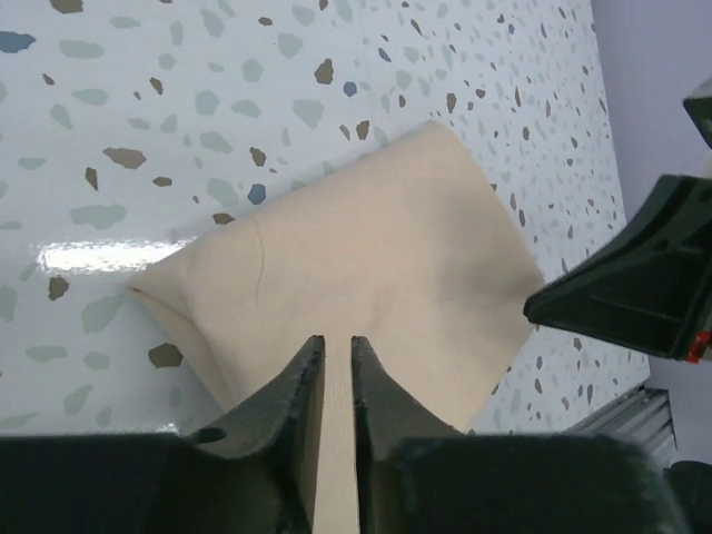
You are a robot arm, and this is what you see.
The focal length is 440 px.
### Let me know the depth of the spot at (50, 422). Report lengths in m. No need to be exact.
0.21 m

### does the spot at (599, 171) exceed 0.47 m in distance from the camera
Yes

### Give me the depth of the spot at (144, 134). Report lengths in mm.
250 mm

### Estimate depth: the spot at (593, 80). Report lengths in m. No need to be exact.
0.68 m

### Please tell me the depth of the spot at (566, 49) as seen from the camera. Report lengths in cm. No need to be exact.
63 cm

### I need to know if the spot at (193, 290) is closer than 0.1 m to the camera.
No

